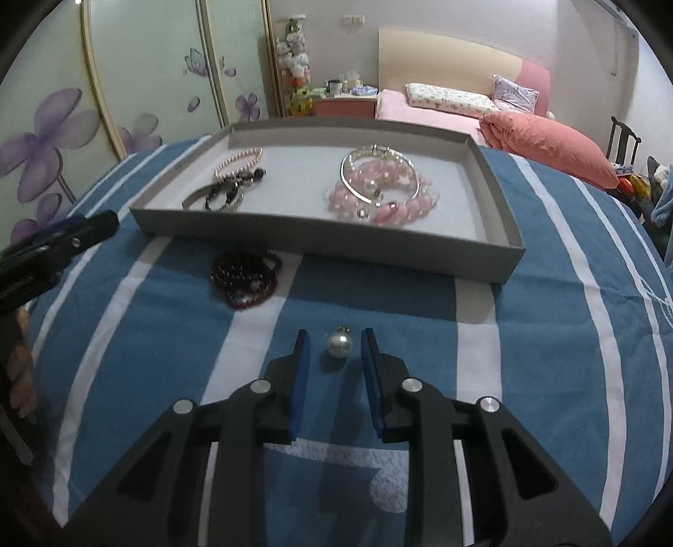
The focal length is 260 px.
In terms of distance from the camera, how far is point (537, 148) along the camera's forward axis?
71.7 centimetres

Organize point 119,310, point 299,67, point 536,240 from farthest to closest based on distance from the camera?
point 299,67 → point 536,240 → point 119,310

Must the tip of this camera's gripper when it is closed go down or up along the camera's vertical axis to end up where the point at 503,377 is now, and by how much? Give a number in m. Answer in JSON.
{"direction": "down", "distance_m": 0.020}

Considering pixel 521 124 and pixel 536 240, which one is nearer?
pixel 536 240

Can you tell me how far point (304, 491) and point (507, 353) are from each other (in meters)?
0.130

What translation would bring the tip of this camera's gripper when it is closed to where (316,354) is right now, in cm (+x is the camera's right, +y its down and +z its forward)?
(-1.1, 0.5, 0.1)

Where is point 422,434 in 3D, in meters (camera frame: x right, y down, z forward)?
(0.023, 0.042, 0.055)

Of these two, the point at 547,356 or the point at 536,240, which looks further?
the point at 536,240

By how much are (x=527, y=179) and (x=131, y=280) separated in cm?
44.7

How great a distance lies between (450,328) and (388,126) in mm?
248

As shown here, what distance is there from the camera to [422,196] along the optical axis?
198 mm

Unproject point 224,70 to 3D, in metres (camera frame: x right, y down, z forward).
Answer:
(-0.675, -1.247, 1.098)

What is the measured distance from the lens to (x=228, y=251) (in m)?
0.182

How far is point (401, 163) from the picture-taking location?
24.2 centimetres

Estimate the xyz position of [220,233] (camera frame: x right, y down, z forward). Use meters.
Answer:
(-0.084, -0.030, 0.175)

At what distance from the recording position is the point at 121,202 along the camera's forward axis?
268mm

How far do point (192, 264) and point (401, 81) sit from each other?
210.6 cm

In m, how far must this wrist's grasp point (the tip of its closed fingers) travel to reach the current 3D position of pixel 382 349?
0.024

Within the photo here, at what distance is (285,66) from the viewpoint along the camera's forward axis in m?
1.492

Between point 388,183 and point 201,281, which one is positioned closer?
point 201,281

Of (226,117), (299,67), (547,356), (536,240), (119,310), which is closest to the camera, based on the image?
(547,356)

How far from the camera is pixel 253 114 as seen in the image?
156.9cm

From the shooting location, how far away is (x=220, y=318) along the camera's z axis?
0.147 meters

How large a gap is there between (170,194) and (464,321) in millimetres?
301

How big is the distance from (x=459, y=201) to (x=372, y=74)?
6.798 feet

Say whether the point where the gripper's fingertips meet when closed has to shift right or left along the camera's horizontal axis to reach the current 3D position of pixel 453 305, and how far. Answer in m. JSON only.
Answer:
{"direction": "right", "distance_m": 0.070}

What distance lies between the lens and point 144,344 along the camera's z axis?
0.440ft
